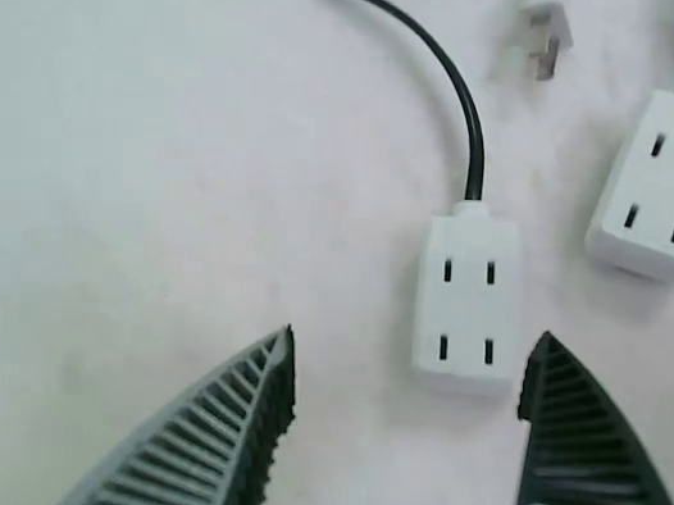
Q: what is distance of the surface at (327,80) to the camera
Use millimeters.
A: 216 millimeters
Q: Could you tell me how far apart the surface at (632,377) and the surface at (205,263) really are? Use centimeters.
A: 13.8 centimeters
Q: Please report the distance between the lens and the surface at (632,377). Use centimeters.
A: 16.3 centimeters
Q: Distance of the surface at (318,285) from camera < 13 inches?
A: yep
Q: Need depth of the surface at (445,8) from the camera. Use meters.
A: 0.214 meters
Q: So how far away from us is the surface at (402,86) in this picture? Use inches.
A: 8.2 inches
